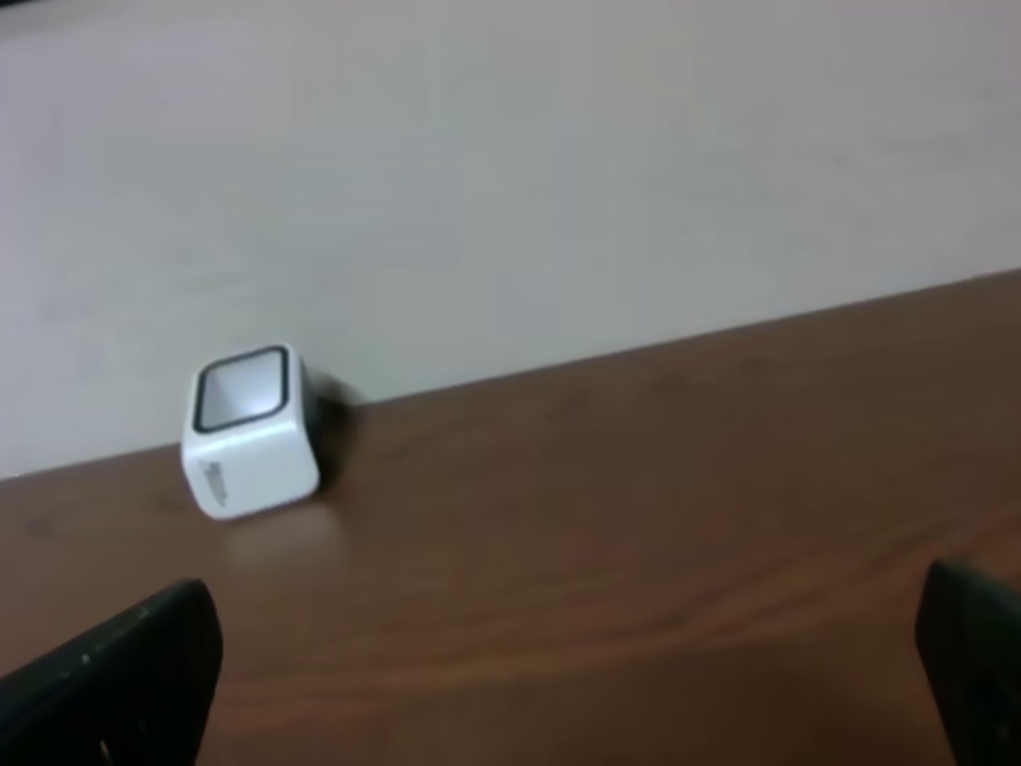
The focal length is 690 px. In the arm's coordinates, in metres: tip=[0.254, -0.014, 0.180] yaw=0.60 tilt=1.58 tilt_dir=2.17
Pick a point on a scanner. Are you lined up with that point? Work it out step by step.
Scanner: pixel (254, 433)
Spot straight below the gripper: below the image
Gap right in the image ≈ -0.247 m
Gap up in the image ≈ 0.356 m
Image right, in the arm's axes = (cos(yaw), sin(yaw)) = (cos(0.60), sin(0.60)) = (0.825, 0.565)
Image up, in the arm's axes = (-sin(yaw), cos(yaw)) = (-0.565, 0.825)
Move = gap right * image right + gap up * image up = -0.247 * (0.825, 0.565) + 0.356 * (-0.565, 0.825) = (-0.405, 0.154) m
Target = tip + move = (0.254, -0.014) + (-0.405, 0.154) = (-0.151, 0.140) m
Length of the move = sqrt((-0.405)^2 + 0.154^2) = 0.433 m
Lined up (within 0.02 m)? 0.433 >= 0.02, so no
